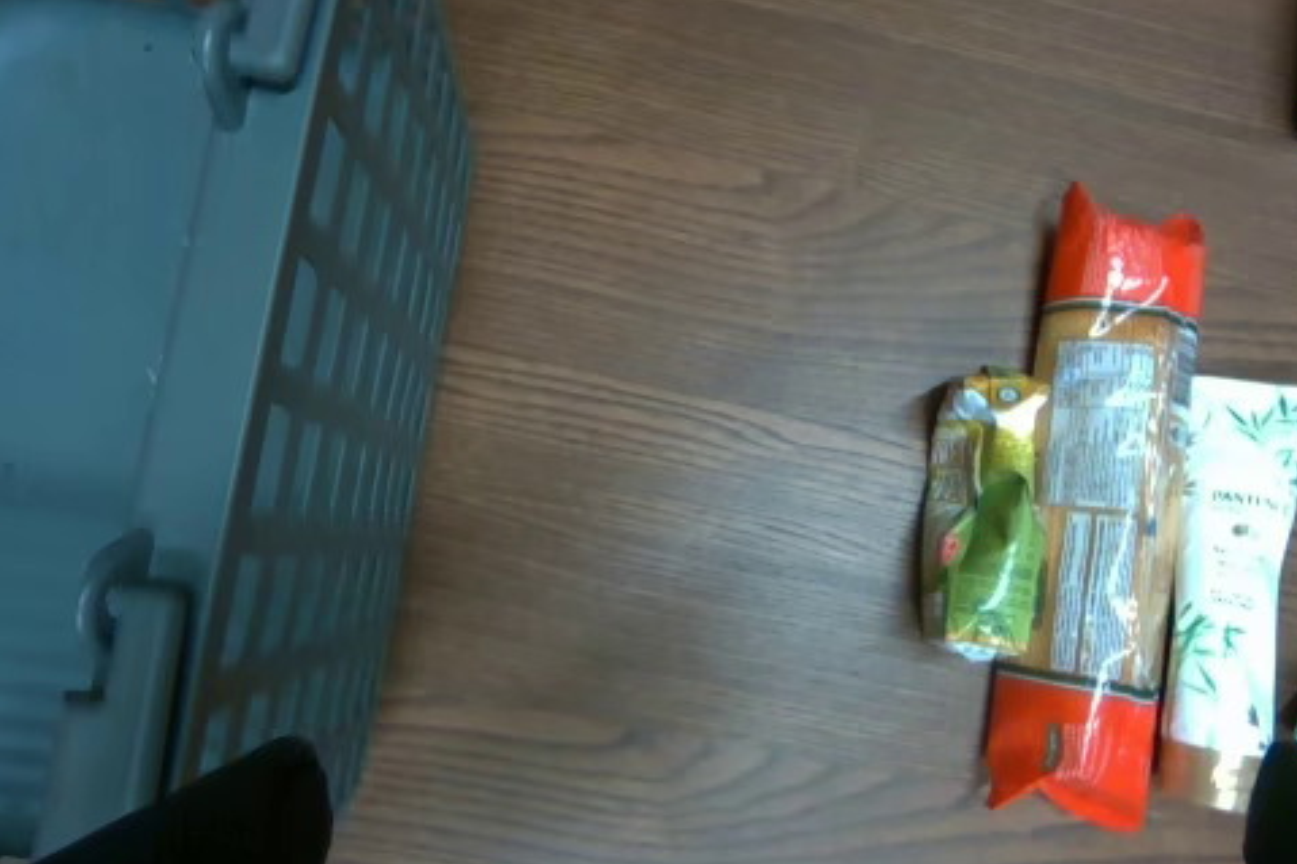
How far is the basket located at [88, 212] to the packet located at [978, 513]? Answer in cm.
42.6 centimeters.
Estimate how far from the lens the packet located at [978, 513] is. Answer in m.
0.397 meters.
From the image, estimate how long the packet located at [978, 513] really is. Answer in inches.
5.1 inches.
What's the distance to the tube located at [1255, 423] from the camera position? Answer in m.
0.440 meters.
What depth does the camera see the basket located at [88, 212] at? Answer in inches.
15.6 inches.
